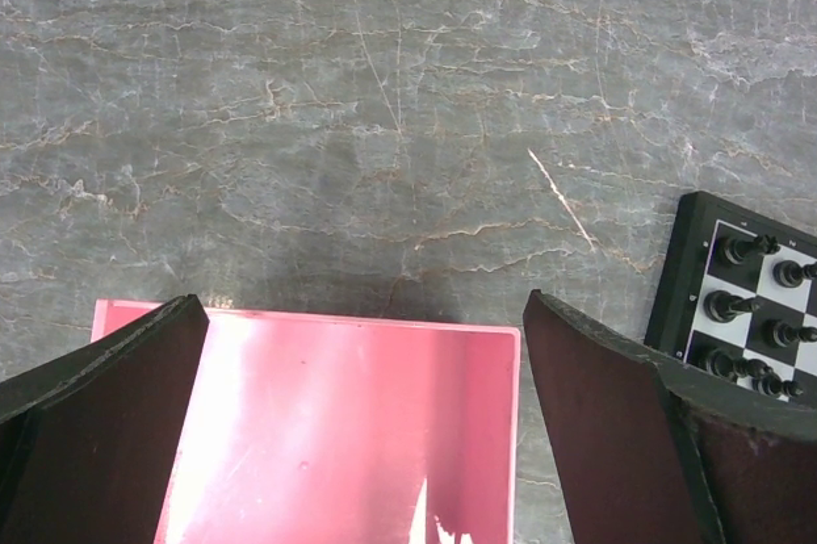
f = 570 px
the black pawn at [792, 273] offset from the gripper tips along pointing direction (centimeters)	10.2
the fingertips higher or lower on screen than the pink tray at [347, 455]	higher
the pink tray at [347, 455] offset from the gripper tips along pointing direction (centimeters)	1.7
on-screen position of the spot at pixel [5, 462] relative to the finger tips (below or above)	below
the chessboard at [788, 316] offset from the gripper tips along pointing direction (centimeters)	8.4
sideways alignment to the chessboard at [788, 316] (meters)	0.235 to the right
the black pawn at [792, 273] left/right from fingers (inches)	9.3 to the right
